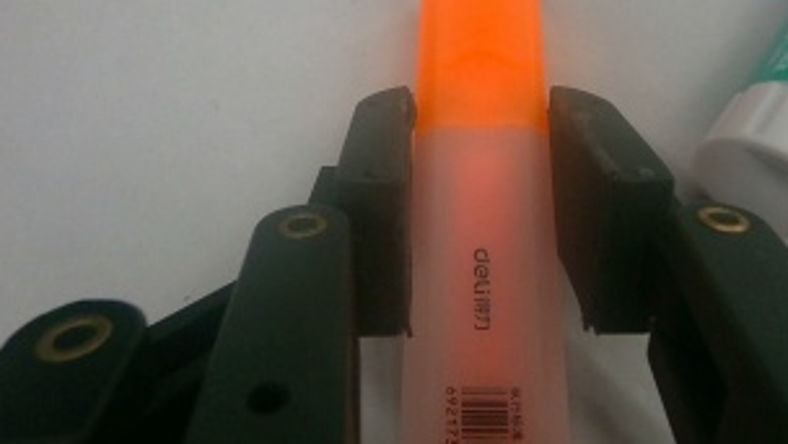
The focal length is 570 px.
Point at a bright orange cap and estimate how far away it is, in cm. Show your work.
Location: (480, 55)
Edges: (421, 44), (540, 44)
Span in the image = 540 - 421 = 119 px
True span ~ 2.1 cm
Distance from the camera = focal length * true span / span in the image = 570 * 2.1 / 119 = 10.1 cm
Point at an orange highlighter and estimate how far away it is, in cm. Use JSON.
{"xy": [475, 118], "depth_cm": 9.2}
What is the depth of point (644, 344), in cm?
9.8
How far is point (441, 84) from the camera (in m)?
0.094
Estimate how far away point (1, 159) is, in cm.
11.3
